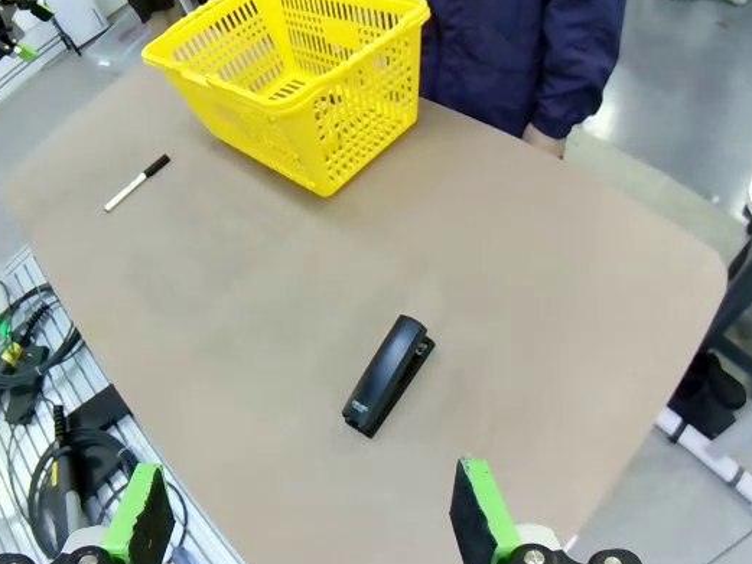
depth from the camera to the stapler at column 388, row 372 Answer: ~48.0 cm
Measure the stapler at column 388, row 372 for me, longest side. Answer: ~11.9 cm
